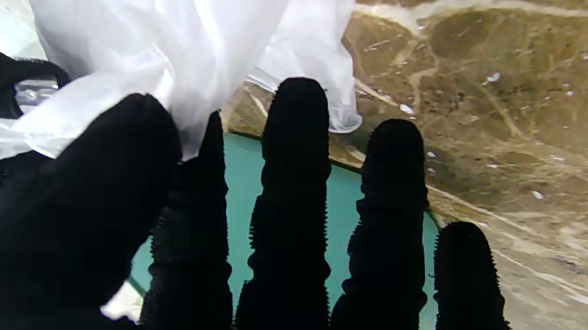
Q: Pick the nearer of the surface at (270, 68) and the surface at (428, 32).
A: surface at (428, 32)
Q: Can you tell how far the surface at (398, 85) is from the camera in millimeters? Leave out the unit.
A: 169
Q: What is the distance between the camera and the surface at (183, 216) in millimeters? Leave out the unit.
A: 111
Q: Along the viewing direction, how far away is the surface at (336, 97) in millimeters? Leave out the unit.
A: 191
Q: Farther one, the surface at (524, 69) or the surface at (526, 297)?
A: surface at (526, 297)
Q: How much distance lies between the surface at (428, 32) and the surface at (183, 216), point to point in millimeters? Leave out the unit.
A: 106
Q: Tell me the distance between the surface at (270, 68) and the surface at (398, 85). Answer in millimeters. Leave out the unit.
A: 70
Q: Next, the distance between the surface at (524, 69) and the surface at (336, 97). Answer in millimeters. Leave out the unit.
A: 82
